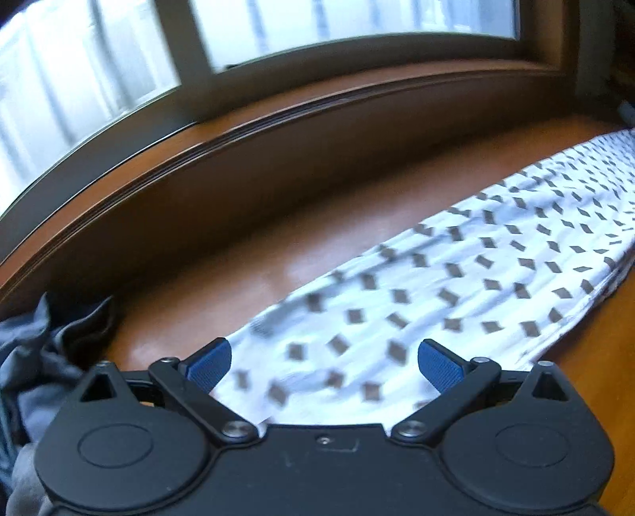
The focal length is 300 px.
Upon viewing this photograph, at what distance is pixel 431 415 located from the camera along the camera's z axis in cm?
6.1

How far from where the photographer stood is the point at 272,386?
0.170m

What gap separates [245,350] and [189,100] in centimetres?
28.3

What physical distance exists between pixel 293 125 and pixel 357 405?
243mm

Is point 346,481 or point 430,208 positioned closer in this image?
point 346,481

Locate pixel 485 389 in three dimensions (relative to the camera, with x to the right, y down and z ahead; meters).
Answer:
(0.046, 0.035, 0.070)

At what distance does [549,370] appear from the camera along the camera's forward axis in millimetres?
70

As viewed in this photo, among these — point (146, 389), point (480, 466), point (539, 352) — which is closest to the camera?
point (480, 466)

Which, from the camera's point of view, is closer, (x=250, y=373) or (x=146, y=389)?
(x=146, y=389)

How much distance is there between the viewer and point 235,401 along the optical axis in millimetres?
169

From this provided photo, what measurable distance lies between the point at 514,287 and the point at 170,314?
0.281 m

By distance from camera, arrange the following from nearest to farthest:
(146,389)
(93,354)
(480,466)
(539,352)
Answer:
(480,466)
(146,389)
(539,352)
(93,354)

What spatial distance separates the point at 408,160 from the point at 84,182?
1.364 ft

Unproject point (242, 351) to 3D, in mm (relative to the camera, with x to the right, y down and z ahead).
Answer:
(-54, 56, 189)

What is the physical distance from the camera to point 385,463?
4.5 centimetres

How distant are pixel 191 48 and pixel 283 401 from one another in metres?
0.350

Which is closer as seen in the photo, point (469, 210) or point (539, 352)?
point (539, 352)

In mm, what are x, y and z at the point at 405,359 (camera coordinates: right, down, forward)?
(50, 55, 167)

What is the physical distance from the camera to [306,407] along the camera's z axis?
15.9 centimetres

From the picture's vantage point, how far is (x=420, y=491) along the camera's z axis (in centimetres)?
3.7

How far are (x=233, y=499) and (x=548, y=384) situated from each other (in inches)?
3.60

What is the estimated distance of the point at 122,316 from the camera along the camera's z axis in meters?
0.242

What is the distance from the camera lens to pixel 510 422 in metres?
0.050
